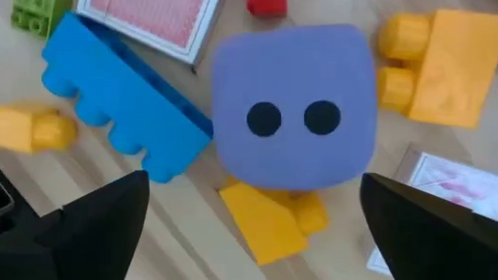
As a shutter curtain closes across the frame starting from the left, which is hidden last, the yellow plastic block seen at (445,62) or the long blue studded block seen at (126,114)? Answer: The yellow plastic block.
Splitting the image with a vertical line between the long blue studded block seen at (126,114) and the purple foam die seen at (293,121), is the purple foam die seen at (293,121) in the left or right part? Answer: Right.
To push the yellow plastic block seen at (445,62) off the farther of the photo's left and right edges, which side of it do I poke, left or right? Answer: Right.
If paint floods the photo upward from the bottom, does the yellow plastic block seen at (445,62) stay clear of it longer than the purple foam die seen at (293,121)? Answer: Yes.
